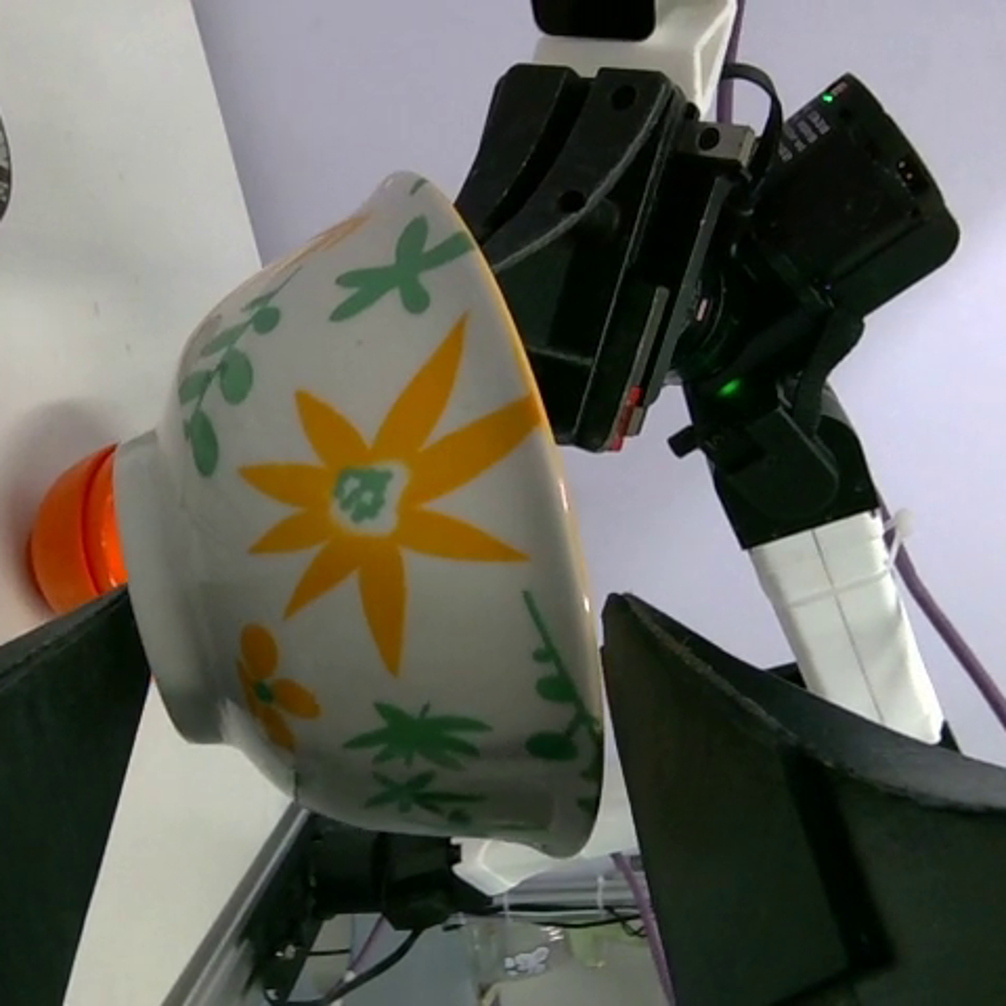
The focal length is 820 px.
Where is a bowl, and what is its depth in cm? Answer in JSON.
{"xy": [359, 592], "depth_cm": 10.1}
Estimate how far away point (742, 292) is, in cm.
29.3
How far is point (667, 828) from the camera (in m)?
0.110
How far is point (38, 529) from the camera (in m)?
0.416
